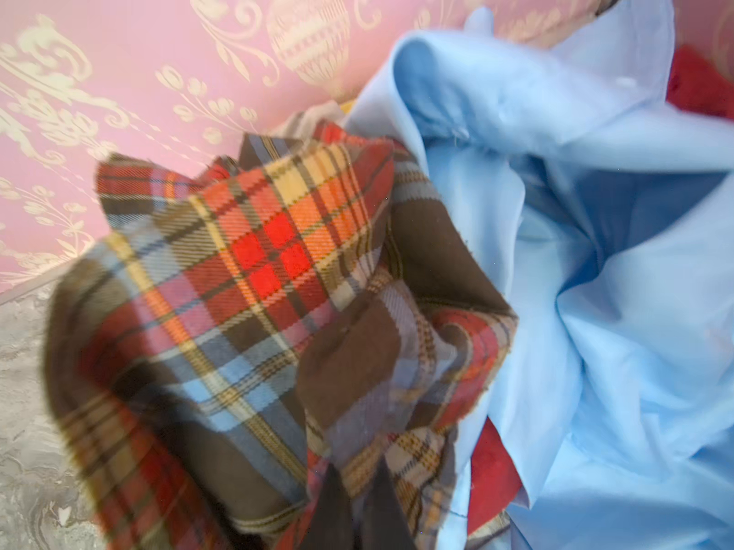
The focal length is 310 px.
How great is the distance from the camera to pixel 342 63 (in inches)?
13.16

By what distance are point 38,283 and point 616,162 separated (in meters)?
0.754

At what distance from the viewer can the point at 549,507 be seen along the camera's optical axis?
0.235 m

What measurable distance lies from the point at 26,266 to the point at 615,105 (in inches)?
30.08

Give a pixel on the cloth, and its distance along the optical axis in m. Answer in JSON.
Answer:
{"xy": [245, 285], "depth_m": 0.071}

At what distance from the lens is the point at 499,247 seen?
0.475ft

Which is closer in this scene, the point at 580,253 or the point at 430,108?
the point at 430,108

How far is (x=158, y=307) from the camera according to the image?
0.067 m

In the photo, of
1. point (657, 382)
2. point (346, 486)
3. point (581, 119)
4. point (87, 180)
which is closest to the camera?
point (346, 486)

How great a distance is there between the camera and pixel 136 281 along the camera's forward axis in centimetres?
6.5

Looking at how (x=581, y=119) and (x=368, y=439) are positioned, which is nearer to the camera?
(x=368, y=439)

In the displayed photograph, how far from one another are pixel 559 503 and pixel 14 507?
0.612m

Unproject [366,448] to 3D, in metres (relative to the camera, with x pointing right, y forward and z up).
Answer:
(0.000, 0.069, -0.036)

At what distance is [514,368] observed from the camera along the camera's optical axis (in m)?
0.174

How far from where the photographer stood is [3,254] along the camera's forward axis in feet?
1.486

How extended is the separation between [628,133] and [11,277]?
2.678 ft

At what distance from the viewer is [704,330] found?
0.139 metres

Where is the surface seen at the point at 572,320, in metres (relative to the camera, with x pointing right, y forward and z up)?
(0.114, 0.178, -0.024)
